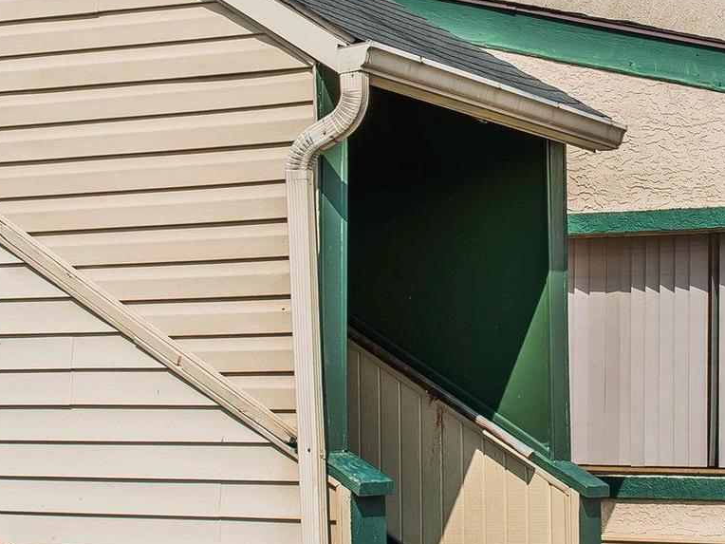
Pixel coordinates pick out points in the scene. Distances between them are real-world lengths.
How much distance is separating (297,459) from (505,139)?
2.27 meters

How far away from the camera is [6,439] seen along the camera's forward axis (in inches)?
300

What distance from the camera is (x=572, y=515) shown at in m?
8.10

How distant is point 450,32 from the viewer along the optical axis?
10.0m

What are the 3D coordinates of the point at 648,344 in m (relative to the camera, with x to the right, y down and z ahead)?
(1.60, 0.41, 10.17)

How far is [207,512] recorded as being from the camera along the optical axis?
717 cm

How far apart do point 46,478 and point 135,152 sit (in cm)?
137

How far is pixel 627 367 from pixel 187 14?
4.10 m

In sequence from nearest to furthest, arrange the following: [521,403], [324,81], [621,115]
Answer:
[324,81] < [521,403] < [621,115]

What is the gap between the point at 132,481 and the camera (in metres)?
7.34

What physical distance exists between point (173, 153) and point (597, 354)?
385cm

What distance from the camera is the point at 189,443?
23.6 ft

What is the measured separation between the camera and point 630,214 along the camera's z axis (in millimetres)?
9998

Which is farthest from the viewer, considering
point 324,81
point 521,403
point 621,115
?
point 621,115

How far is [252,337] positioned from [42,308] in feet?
3.17

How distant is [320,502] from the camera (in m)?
6.86

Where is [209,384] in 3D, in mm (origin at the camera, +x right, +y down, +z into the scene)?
(-588, 430, 7158)

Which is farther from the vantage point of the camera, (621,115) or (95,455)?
(621,115)

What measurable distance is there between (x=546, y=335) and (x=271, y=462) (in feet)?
5.92

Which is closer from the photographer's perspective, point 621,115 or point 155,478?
point 155,478

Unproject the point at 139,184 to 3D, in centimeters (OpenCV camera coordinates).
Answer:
(-88, -35, 728)

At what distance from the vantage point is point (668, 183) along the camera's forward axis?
9.85m
